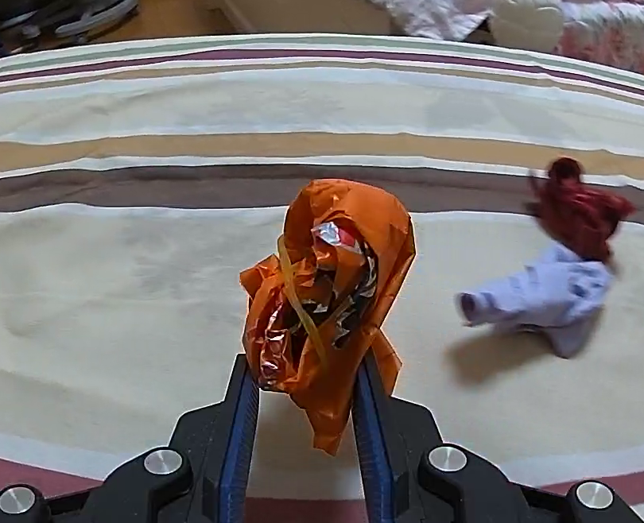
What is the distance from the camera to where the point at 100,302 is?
0.174 m

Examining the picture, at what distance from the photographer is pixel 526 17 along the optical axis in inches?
18.18

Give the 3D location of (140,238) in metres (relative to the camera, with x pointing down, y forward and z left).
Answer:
(-0.009, 0.197, 0.077)

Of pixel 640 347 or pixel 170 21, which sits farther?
pixel 170 21

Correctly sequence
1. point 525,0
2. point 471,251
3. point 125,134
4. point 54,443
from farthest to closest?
point 525,0, point 125,134, point 471,251, point 54,443

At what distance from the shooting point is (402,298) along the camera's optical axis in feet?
0.589

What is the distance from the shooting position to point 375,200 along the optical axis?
0.346ft

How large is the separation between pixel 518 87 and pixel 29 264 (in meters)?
0.309

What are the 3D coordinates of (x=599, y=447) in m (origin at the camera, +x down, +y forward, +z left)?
(0.064, 0.139, -0.096)

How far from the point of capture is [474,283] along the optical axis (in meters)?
0.186

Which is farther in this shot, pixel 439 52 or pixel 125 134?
pixel 439 52

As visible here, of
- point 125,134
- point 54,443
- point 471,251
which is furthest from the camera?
point 125,134

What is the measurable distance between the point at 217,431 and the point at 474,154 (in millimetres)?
206

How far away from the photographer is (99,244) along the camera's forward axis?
0.194m

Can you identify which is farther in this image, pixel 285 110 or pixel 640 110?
pixel 640 110

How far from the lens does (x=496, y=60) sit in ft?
1.067

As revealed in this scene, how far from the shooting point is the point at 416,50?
327 mm

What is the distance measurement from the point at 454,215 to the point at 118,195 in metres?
0.155

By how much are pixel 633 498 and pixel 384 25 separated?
2.074ft

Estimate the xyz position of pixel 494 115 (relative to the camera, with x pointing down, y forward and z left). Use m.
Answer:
(-0.087, 0.271, -0.104)

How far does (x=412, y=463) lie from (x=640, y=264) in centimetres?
18.3

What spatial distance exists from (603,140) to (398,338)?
0.669ft

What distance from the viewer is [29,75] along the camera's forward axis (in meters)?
0.307
